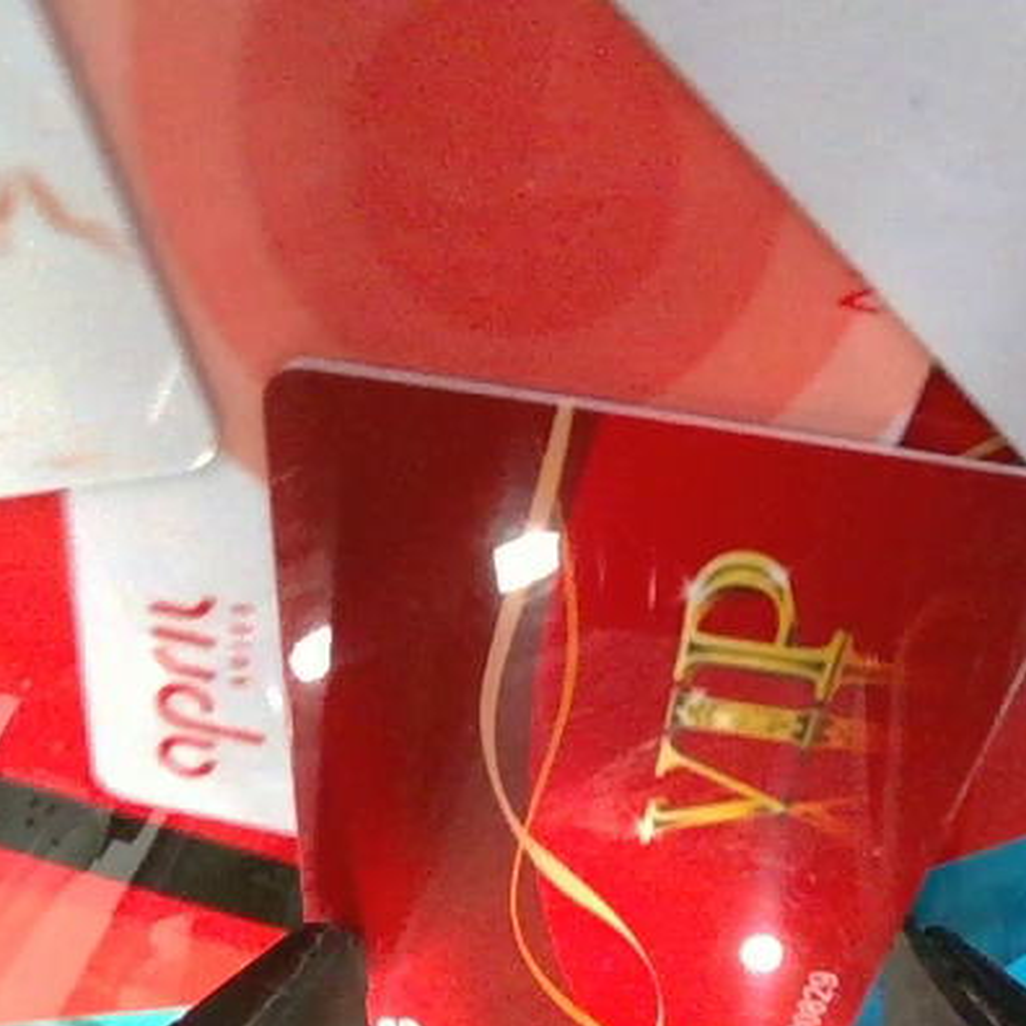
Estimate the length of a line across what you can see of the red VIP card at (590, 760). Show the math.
Real size ≈ 5.2 cm
Endpoints: (293, 716), (949, 814)
Size in pixels = sqrt((949 - 293)^2 + (814 - 716)^2) = 663 px
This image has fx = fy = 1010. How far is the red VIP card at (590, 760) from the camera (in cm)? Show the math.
Depth = focal length * real size / size in pixels = 1010 * 5.2 / 663 = 7.9 cm
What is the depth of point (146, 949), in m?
0.11
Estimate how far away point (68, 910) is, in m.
0.10
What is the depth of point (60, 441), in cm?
6.8
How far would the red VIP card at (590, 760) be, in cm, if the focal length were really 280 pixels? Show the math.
Depth = focal length * real size / size in pixels = 280 * 5.2 / 663 = 2.2 cm
